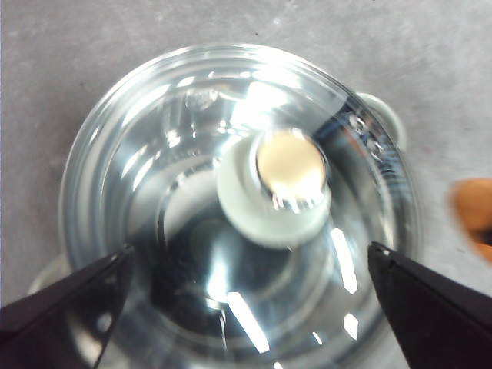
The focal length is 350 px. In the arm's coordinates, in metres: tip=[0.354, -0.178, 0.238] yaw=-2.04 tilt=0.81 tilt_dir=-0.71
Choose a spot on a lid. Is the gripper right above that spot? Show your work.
Lid: at (238, 200)
Going straight down, the gripper lands at: (195, 308)
Offset right in the picture: about 0.004 m
Offset up in the picture: about 0.040 m
Picture right, in the arm's axes = (cos(yaw), sin(yaw)) = (cos(-2.04), sin(-2.04)) = (-0.452, -0.892)
Picture up, in the arm's axes = (-sin(yaw), cos(yaw)) = (0.892, -0.452)
Move = offset right * picture right + offset up * picture up = 0.004 * (-0.452, -0.892) + 0.040 * (0.892, -0.452) = (0.034, -0.022) m
Goal = tip + move = (0.354, -0.178) + (0.034, -0.022) = (0.388, -0.200) m
Distance to move = sqrt(0.034^2 + (-0.022)^2) = 0.040 m
Lined up (within 0.02 m)? 0.040 >= 0.02, so no
